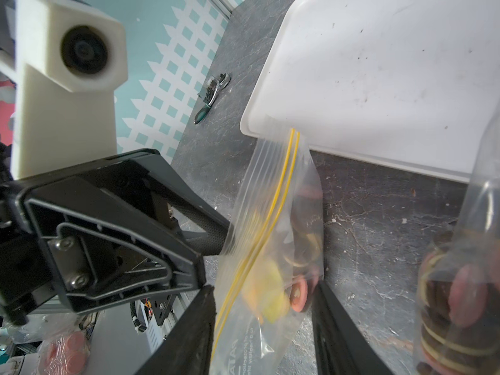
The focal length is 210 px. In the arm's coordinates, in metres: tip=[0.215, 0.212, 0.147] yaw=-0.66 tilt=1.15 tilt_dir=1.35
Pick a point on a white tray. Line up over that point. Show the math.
White tray: pixel (383, 76)
Where the gripper would land: (370, 306)
Gap right in the image ~ 0.068 m
Gap up in the image ~ 0.210 m
Image right, in the arm's axes = (cos(yaw), sin(yaw)) = (cos(-0.66), sin(-0.66)) = (0.790, -0.613)
Image up, in the arm's axes = (-sin(yaw), cos(yaw)) = (0.613, 0.790)
Move = gap right * image right + gap up * image up = 0.068 * (0.790, -0.613) + 0.210 * (0.613, 0.790) = (0.182, 0.124) m
Target = tip + move = (0.215, 0.212) + (0.182, 0.124) = (0.397, 0.336) m
Distance to move = sqrt(0.182**2 + 0.124**2) = 0.220 m
Lined up to begin with (within 0.02 m)? 0.220 >= 0.02, so no
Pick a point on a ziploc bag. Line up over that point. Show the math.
Ziploc bag: pixel (489, 287)
Where the gripper would land: (370, 306)
Gap right in the image ~ 0.077 m
Gap up in the image ~ 0.007 m
Image right, in the arm's axes = (cos(yaw), sin(yaw)) = (cos(-0.66), sin(-0.66)) = (0.790, -0.613)
Image up, in the arm's axes = (-sin(yaw), cos(yaw)) = (0.613, 0.790)
Move = gap right * image right + gap up * image up = 0.077 * (0.790, -0.613) + 0.007 * (0.613, 0.790) = (0.065, -0.042) m
Target = tip + move = (0.215, 0.212) + (0.065, -0.042) = (0.280, 0.170) m
Distance to move = sqrt(0.065**2 + (-0.042)**2) = 0.077 m
Lined up to begin with (within 0.02 m)? 0.077 >= 0.02, so no
